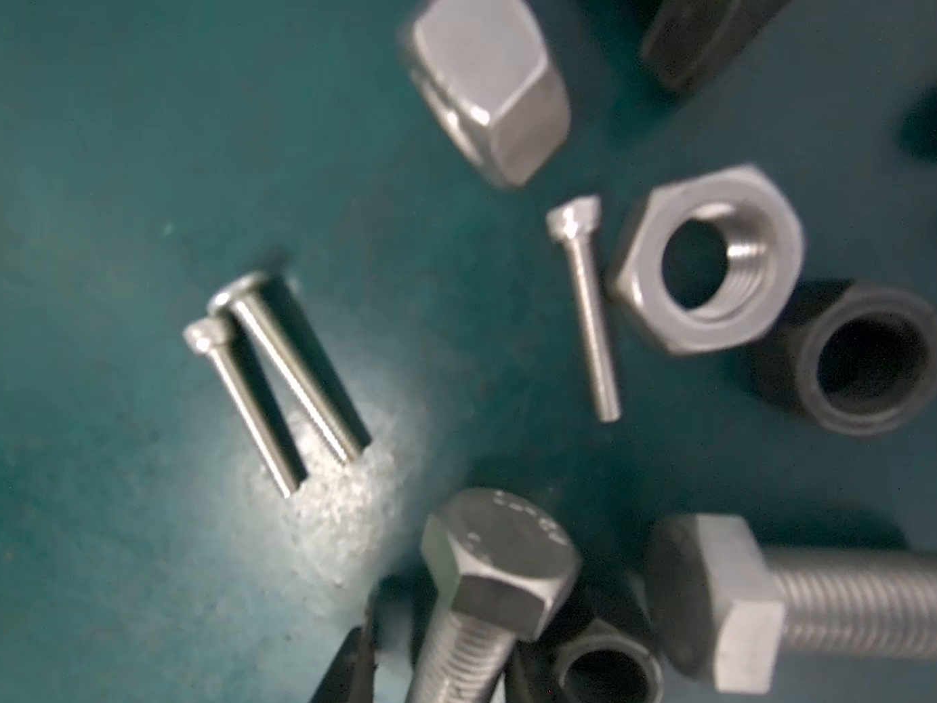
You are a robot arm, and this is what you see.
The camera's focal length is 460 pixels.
Q1. Going to the black nut at 851,360 after the silver bolt at 575,218, would the gripper head right or left?
A1. right

Q2. If the left half of the photo were blacked out, could you still see the thin silver screw at 236,297?
A2. no

Q3. Would light from a torch held at the thin silver screw at 236,297 have to travel right or left across the picture to reach the black nut at 851,360?
A3. right

